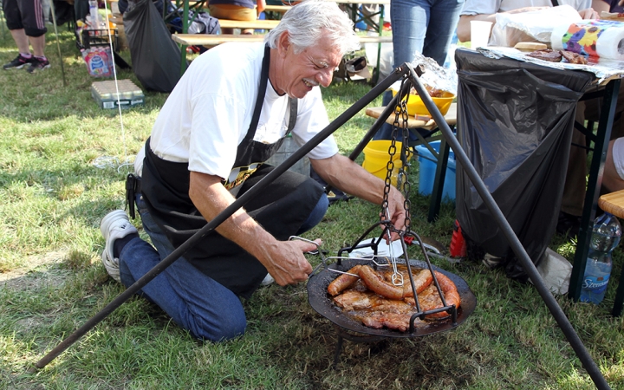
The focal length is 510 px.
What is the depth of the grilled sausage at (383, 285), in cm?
220.7
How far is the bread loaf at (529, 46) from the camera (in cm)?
303.5
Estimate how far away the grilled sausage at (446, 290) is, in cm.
222.3
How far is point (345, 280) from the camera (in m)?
2.31
